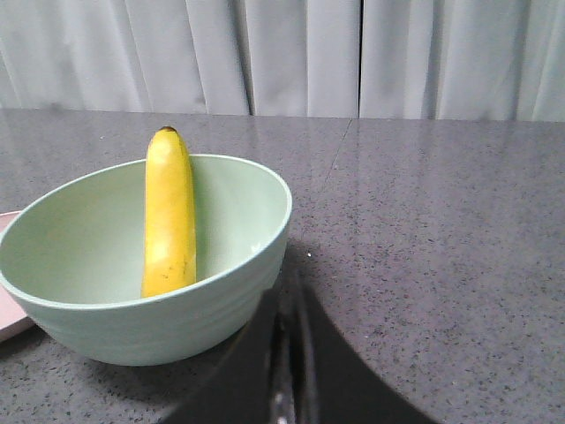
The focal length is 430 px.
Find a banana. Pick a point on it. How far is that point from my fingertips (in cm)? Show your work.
Where the fingertips would meet: at (290, 321), depth ~ 11.7 cm
Banana: at (170, 212), depth ~ 34.6 cm
Forward = object depth - fingertip depth = 34.6 - 11.7 = 22.9 cm
Right of the fingertips ~ -8.9 cm
Down from the fingertips ~ -2.4 cm
Distance = sqrt(forward**2 + right**2 + down**2) = sqrt(22.9**2 + (-8.9)**2 + (-2.4)**2) = 24.7 cm
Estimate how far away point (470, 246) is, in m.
0.402
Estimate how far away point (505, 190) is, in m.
0.490
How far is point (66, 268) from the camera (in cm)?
33.7
